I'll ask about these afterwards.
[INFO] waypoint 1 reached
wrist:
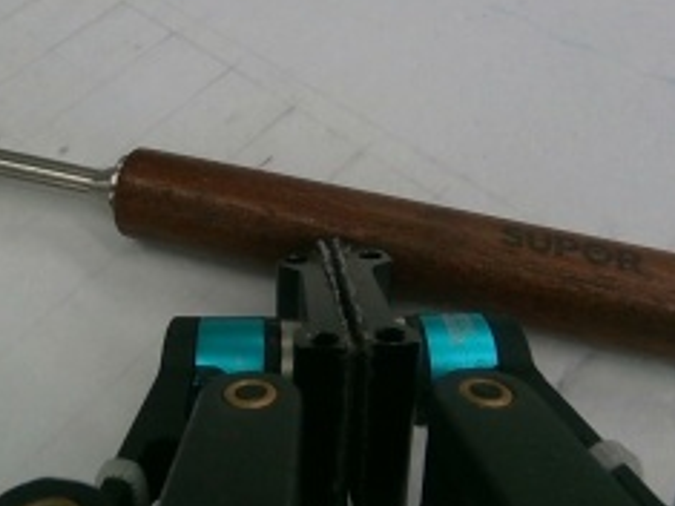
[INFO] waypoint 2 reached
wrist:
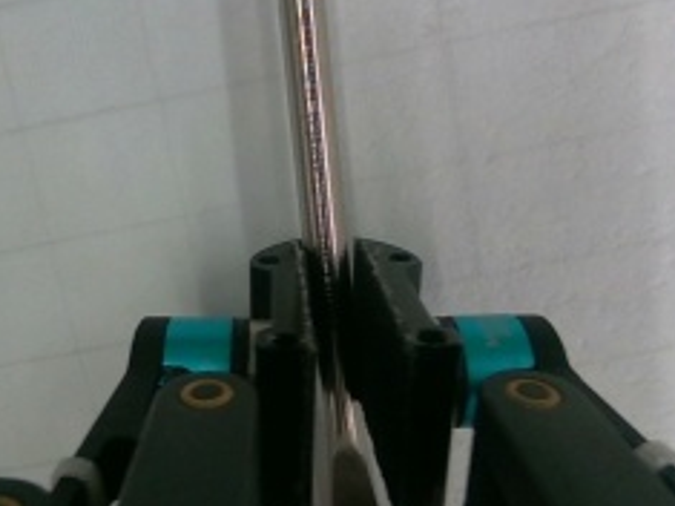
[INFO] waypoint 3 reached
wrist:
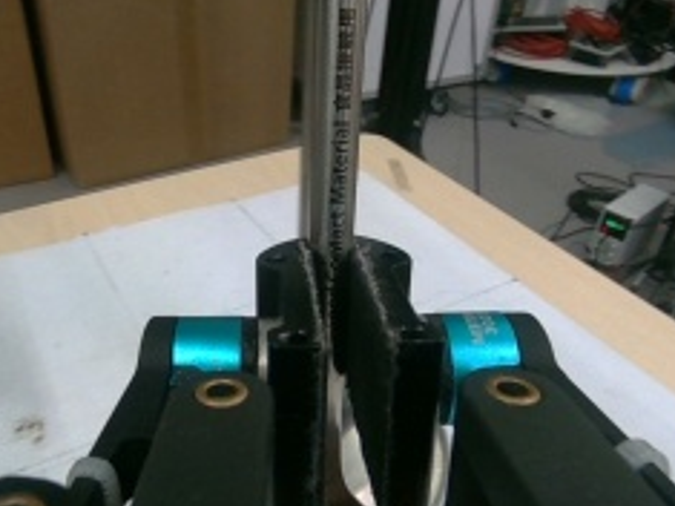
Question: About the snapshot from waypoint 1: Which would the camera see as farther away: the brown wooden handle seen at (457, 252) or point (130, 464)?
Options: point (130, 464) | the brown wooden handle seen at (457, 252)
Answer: the brown wooden handle seen at (457, 252)

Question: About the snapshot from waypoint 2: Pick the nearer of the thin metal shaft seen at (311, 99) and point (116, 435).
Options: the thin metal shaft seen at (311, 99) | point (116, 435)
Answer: point (116, 435)

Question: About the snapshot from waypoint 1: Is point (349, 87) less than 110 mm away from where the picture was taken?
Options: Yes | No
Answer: No

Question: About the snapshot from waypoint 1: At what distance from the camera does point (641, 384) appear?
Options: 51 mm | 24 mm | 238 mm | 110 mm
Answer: 110 mm

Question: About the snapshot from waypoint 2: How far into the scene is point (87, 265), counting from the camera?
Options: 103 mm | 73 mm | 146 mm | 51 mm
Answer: 103 mm

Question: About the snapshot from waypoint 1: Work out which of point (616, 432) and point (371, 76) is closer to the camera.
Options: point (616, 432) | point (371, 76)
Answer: point (616, 432)

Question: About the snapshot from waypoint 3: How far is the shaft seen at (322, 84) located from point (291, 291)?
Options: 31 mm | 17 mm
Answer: 31 mm

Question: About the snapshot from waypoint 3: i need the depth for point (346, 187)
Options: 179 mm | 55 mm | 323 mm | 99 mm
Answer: 99 mm

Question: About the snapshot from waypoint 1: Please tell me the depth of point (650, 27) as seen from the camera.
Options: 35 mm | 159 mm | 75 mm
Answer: 159 mm

